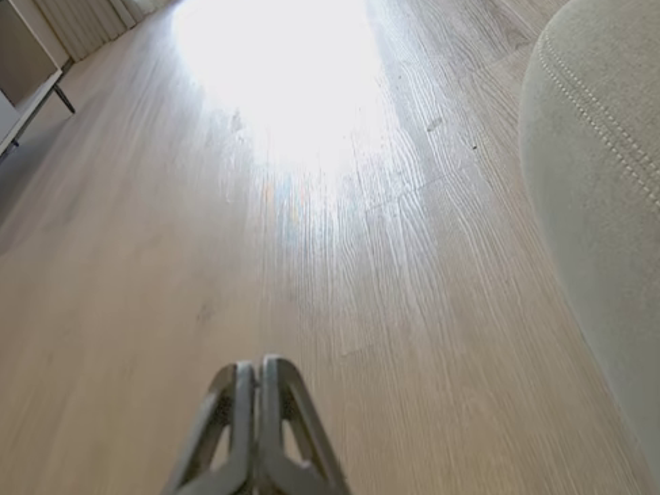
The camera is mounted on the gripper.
the point at (220, 357) distance from lens: 925 millimeters
measured depth of the point at (512, 263): 806 millimeters
line length the point at (489, 229) to the point at (56, 391): 729 millimeters
camera-to-point at (647, 174) distance: 313 millimeters
distant one of the point at (316, 220), the point at (489, 229): the point at (316, 220)
the point at (56, 391) z distance from camera: 1065 millimeters
the point at (110, 56) distance to camera: 2981 millimeters
